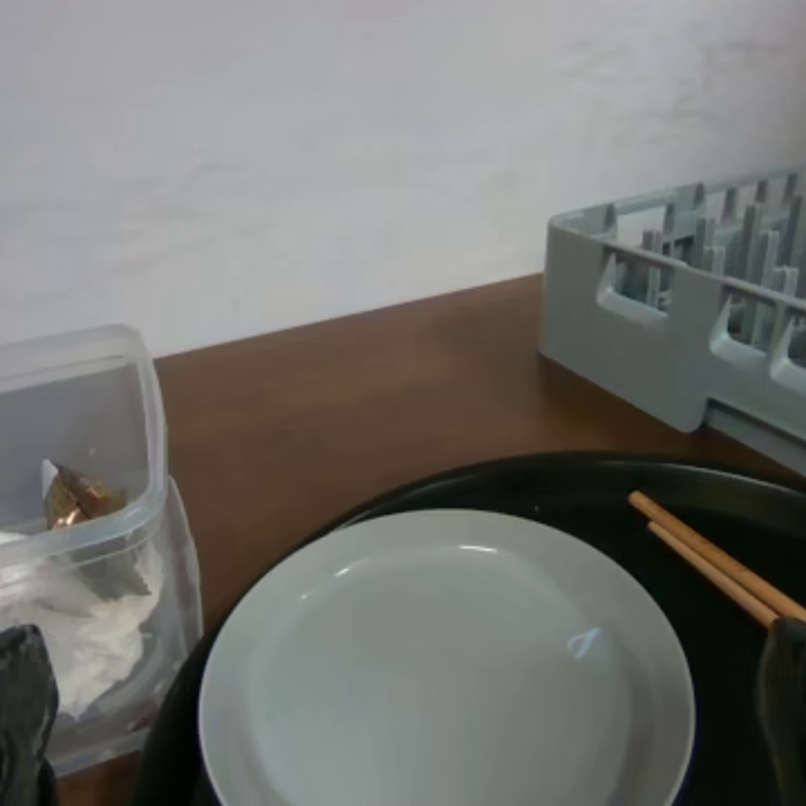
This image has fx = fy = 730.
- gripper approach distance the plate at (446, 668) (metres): 0.155
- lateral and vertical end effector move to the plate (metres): right 0.015, down 0.161
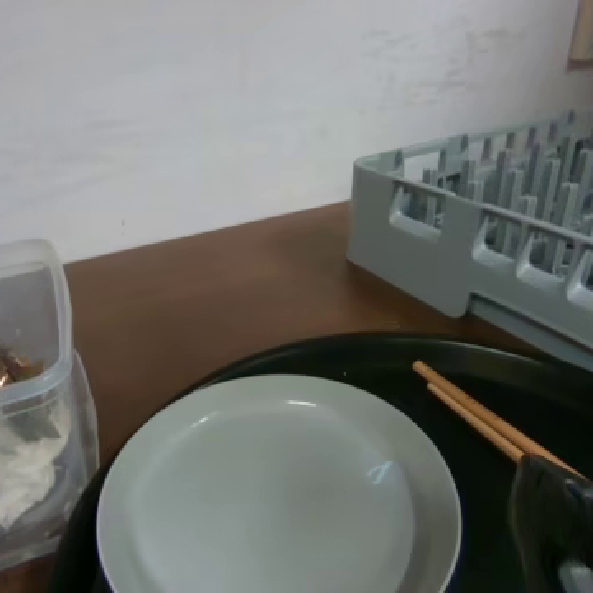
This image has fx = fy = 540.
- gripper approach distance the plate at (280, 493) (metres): 0.153
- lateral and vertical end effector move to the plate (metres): right 0.015, down 0.161
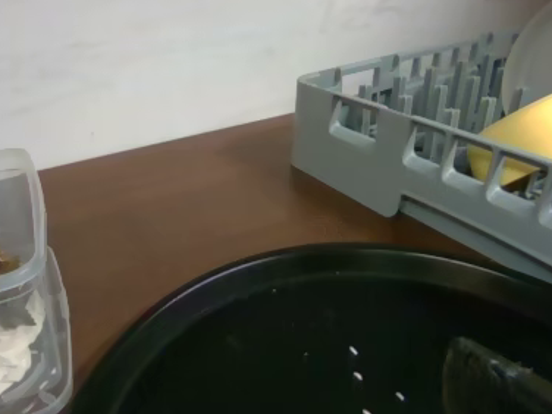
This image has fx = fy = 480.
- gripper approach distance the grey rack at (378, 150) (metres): 0.351
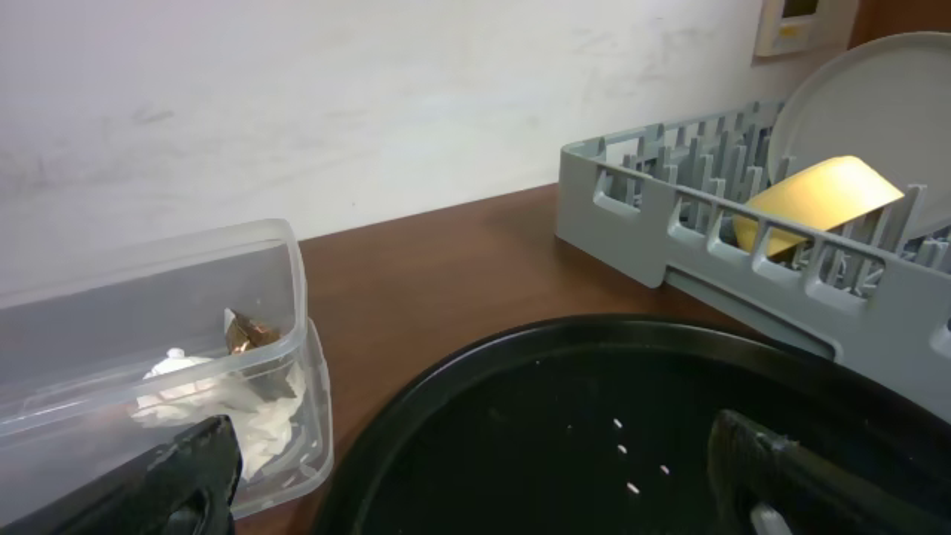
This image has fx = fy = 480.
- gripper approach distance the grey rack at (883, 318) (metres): 0.182
